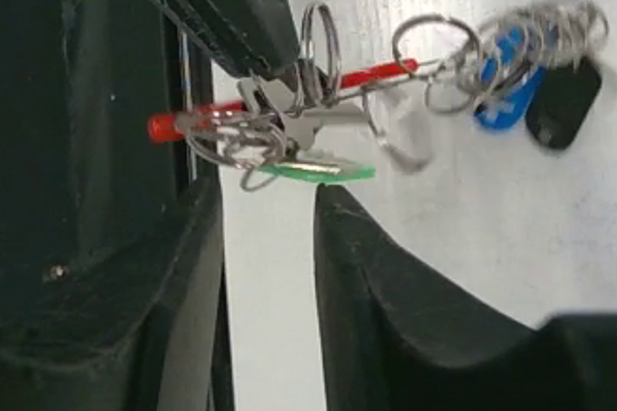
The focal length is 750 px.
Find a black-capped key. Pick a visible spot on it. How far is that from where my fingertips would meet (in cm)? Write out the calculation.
Where the fingertips would meet: pixel (266, 202), depth ≈ 14.9 cm
Black-capped key: pixel (568, 91), depth ≈ 29.2 cm
Forward = object depth - fingertip depth = 29.2 - 14.9 = 14.3 cm
Right of the fingertips ≈ 11.6 cm
Down from the fingertips ≈ -2.6 cm
Total distance = sqrt(forward^2 + right^2 + down^2) = sqrt(14.3^2 + 11.6^2 + (-2.6)^2) = 18.6 cm
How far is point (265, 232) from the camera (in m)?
0.352
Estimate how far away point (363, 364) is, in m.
0.076
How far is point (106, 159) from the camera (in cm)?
38.8
